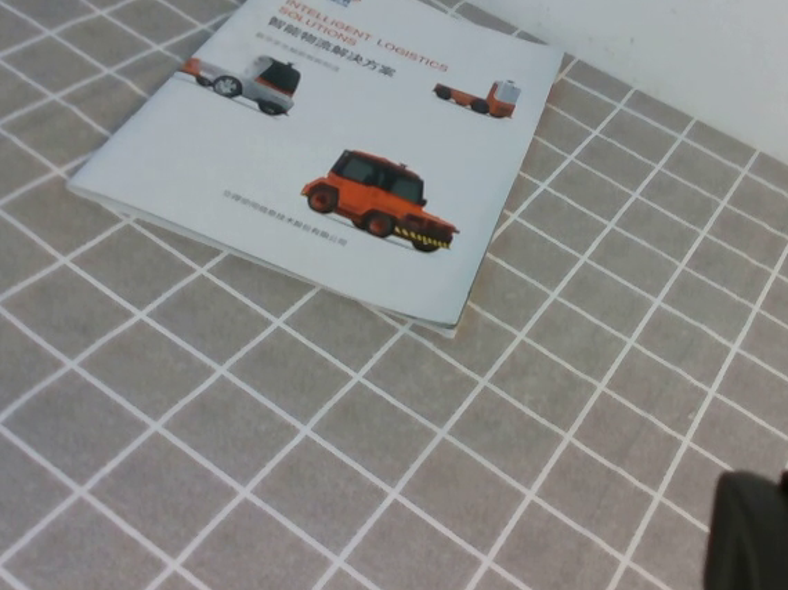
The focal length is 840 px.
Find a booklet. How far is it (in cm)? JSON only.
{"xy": [339, 141], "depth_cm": 49.9}
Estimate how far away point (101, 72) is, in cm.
49.5
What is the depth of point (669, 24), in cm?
57.7
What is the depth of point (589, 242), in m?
0.493
